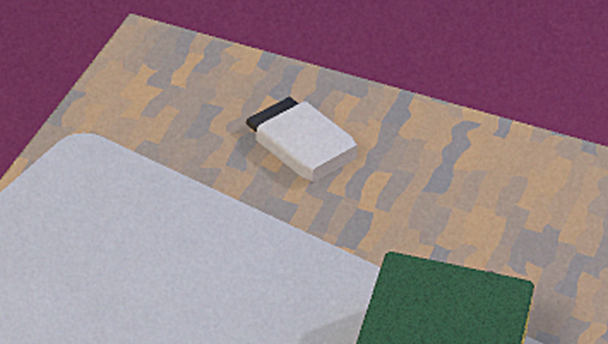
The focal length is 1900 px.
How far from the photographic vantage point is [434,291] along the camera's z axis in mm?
804

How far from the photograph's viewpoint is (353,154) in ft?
2.984

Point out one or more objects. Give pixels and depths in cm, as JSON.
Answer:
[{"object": "plug", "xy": [304, 139], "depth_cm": 90.7}]

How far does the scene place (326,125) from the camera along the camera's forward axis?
36.02 inches

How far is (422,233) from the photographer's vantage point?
0.878 m

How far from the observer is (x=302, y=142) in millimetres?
905

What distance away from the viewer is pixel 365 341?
781 mm
